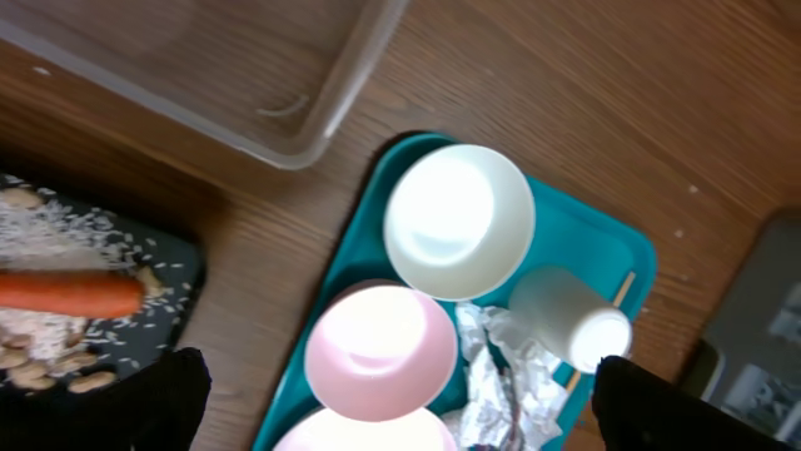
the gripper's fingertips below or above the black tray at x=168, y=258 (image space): below
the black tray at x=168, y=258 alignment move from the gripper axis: 0.176 metres left, then 0.083 metres down
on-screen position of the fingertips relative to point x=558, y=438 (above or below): above
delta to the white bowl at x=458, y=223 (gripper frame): 0.048 metres right, then 0.077 metres down, then 0.241 metres forward
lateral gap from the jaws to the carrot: 0.223 metres left
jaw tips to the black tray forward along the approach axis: 0.192 metres
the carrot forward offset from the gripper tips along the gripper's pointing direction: 0.151 metres
